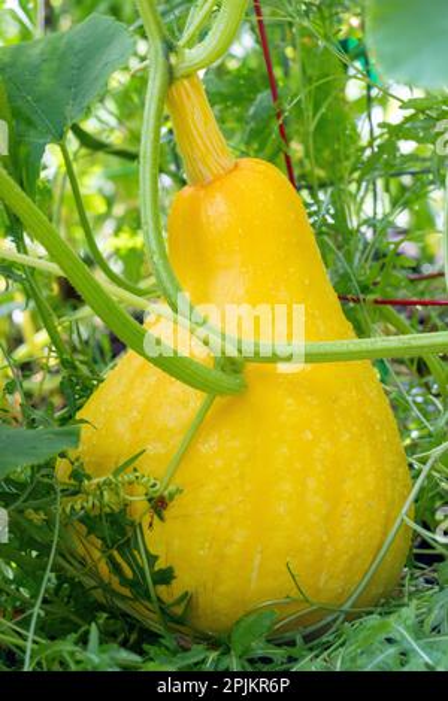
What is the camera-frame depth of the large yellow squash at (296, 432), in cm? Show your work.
Edges: (167, 101), (370, 569)
Actual size parallel to the image plane ~ 25.3 cm
Apparent size = sqrt((370 - 167)**2 + (569 - 101)**2) = 510 px
Focal length ~ 1870 px
Depth = focal length * actual size / apparent size = 1870 * 25.3 / 510 = 92.8 cm
